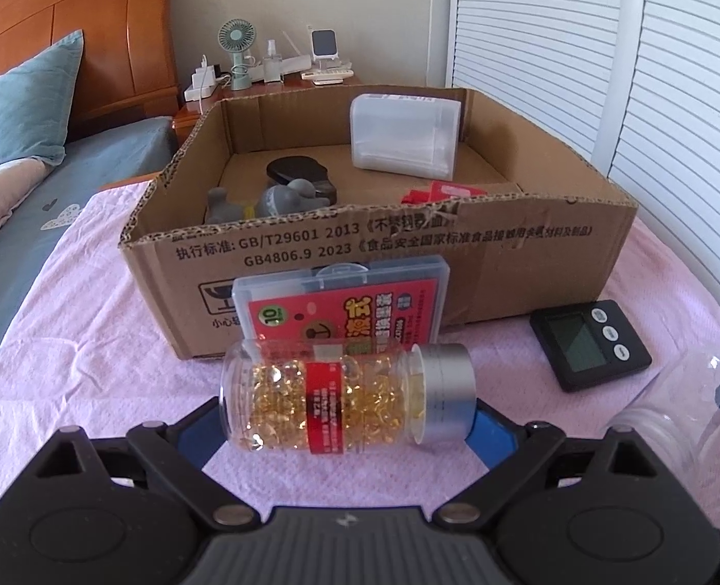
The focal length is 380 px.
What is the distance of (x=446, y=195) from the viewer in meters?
0.219

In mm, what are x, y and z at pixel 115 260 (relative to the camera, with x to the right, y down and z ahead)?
(-188, -27, 252)

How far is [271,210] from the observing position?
0.616 feet

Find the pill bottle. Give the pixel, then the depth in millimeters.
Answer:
(345, 403), 123 millimeters

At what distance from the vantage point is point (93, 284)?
0.231 meters

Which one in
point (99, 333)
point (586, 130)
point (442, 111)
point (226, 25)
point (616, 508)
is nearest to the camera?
point (616, 508)

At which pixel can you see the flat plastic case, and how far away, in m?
[345,304], 0.154 m

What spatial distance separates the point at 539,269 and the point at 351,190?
0.147 meters

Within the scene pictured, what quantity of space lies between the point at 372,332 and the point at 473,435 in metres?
0.064

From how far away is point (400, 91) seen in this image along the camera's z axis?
333 mm

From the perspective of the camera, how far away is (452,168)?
278 mm

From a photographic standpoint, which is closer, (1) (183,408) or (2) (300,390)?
(2) (300,390)

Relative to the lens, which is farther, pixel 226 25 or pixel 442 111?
pixel 226 25

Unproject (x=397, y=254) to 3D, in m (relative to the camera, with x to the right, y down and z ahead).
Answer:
(0.015, -0.016, 0.157)

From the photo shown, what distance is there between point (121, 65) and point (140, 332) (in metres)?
0.983

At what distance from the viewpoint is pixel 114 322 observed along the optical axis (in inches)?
8.01

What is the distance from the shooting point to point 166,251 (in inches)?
5.27

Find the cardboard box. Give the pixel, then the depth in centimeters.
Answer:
[530, 269], 17.6 centimeters

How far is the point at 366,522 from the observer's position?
0.056 metres

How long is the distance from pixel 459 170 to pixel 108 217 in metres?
0.326
